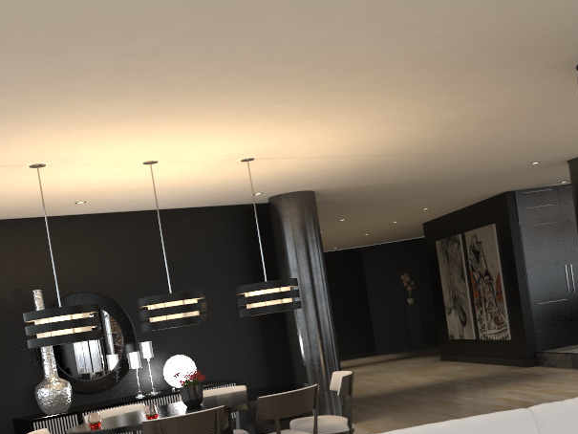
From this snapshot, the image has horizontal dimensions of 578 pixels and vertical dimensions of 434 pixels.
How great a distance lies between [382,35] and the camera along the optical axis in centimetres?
454

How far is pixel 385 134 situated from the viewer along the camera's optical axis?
7.16m

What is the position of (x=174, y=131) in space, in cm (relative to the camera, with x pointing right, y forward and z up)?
(-78, 594, 57)

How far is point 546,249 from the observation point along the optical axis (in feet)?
42.9

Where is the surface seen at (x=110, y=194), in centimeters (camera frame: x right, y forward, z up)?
(-167, 806, 20)

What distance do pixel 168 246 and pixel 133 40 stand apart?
5.55 meters

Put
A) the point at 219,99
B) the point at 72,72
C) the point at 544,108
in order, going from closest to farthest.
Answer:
1. the point at 72,72
2. the point at 219,99
3. the point at 544,108

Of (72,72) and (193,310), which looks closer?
(72,72)

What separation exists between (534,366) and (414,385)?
190 cm

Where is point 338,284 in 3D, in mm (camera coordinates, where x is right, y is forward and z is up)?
(1229, 20851, -1663)

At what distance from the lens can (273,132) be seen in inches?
254

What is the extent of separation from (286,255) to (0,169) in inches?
158

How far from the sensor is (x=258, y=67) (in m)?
4.76

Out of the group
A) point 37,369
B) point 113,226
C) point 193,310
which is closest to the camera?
point 193,310

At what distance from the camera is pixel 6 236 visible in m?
8.51

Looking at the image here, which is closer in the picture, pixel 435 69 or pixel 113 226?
pixel 435 69

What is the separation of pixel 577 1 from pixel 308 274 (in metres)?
5.56

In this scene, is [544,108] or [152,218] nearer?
[544,108]

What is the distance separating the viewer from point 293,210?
967 centimetres

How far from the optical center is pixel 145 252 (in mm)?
9291

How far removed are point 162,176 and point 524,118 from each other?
124 inches

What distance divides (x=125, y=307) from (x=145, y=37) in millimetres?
5427

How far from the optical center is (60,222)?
884 centimetres
